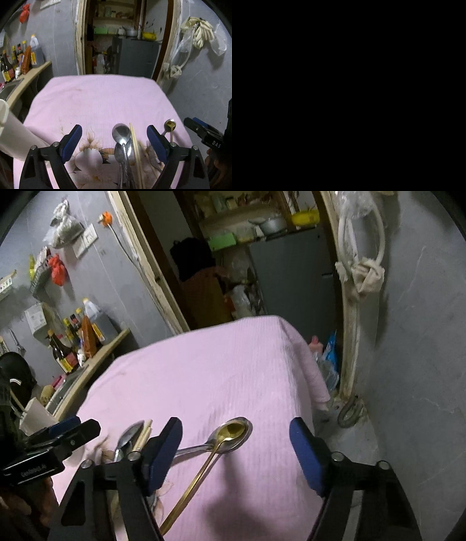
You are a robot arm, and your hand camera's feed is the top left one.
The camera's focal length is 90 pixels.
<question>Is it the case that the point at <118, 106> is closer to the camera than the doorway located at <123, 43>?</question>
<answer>Yes</answer>
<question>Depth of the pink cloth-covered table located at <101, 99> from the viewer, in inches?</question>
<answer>9.6 inches, roughly.</answer>
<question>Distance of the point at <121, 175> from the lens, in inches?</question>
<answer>It's 4.5 inches away.</answer>
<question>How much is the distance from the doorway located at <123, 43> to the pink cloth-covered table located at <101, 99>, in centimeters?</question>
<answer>They're about 81.7 centimeters apart.</answer>
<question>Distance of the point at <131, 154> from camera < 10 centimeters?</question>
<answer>No</answer>
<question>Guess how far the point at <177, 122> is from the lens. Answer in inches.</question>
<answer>It's about 8.4 inches away.</answer>
